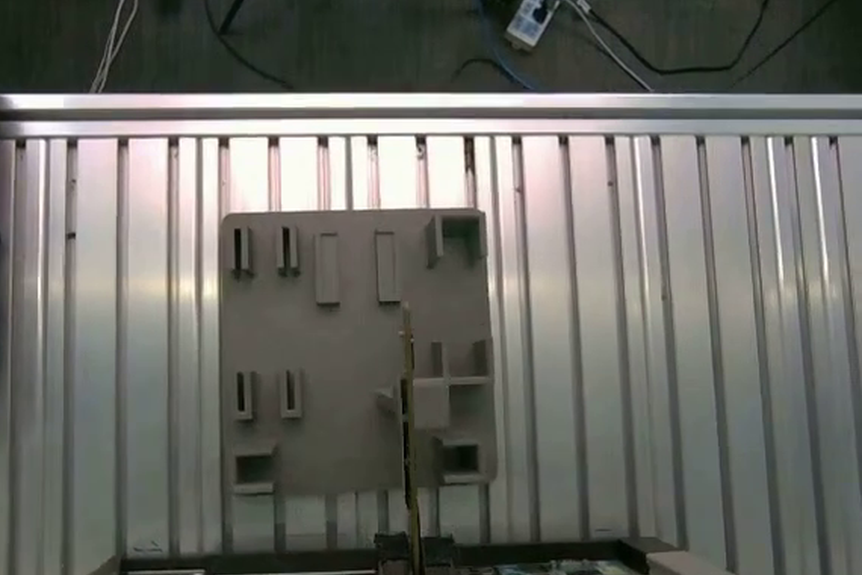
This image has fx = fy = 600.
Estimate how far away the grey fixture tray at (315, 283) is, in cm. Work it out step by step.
Actual size: about 21.3 cm
Opposite edges: (354, 213), (359, 490)
Size in pixels = sqrt((359 - 354)^2 + (490 - 213)^2) = 277 px
Depth = focal length * actual size / size in pixels = 600 * 21.3 / 277 = 46.1 cm
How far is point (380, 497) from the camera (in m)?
0.46
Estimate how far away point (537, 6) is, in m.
1.36
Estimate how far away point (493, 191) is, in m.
0.49
